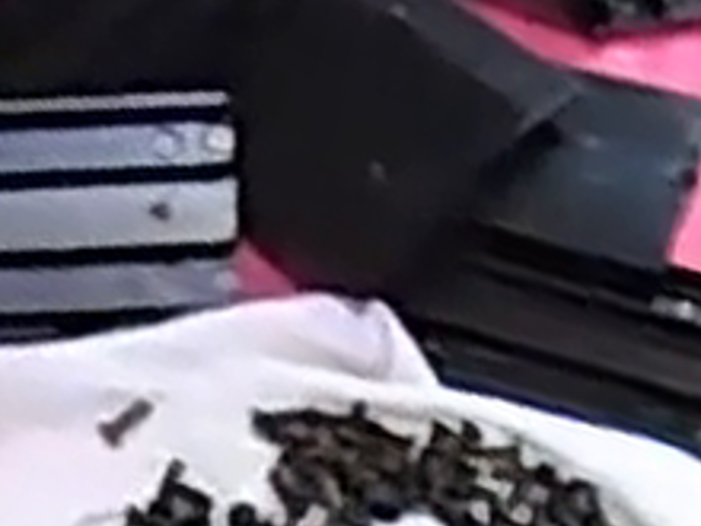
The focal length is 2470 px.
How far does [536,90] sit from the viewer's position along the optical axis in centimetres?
36.3

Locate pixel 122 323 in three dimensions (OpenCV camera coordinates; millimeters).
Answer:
(-33, 9, 357)

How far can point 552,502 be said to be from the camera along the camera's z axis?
34.0 cm

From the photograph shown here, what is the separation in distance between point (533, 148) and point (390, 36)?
27mm

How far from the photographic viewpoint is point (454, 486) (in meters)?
0.341

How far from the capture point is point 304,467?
1.123 ft

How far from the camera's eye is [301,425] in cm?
34.6

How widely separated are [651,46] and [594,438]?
79 mm

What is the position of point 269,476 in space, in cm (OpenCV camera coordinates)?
(-1.1, 2.9, 34.2)

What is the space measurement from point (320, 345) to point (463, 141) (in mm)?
37

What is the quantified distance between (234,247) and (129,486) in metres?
0.041

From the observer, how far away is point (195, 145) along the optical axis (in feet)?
1.200

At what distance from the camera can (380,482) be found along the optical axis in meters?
0.341

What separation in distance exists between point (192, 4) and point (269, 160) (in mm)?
28

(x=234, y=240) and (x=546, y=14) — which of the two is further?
(x=546, y=14)

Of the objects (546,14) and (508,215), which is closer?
(508,215)

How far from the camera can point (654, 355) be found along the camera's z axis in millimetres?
358

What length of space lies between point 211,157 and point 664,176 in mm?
67

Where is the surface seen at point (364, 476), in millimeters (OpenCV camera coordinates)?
(2, 29, 341)

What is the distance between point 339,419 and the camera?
13.63 inches
